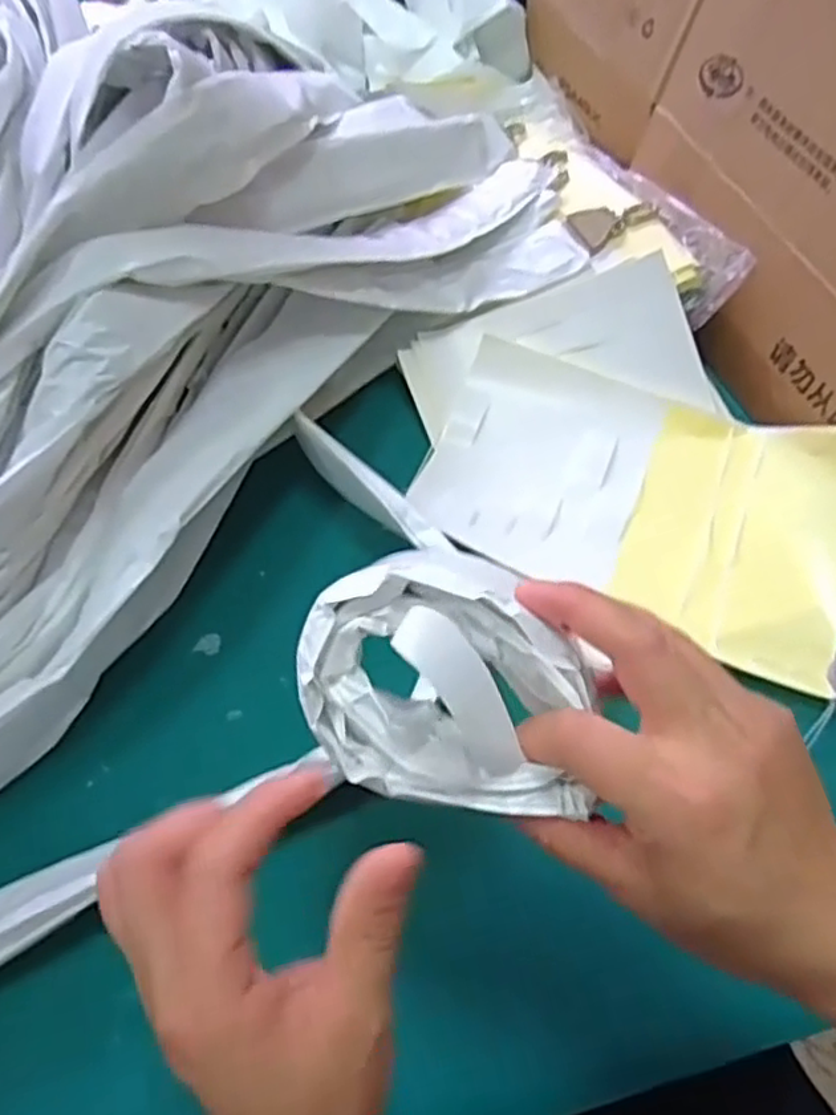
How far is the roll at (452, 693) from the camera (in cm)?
25.6
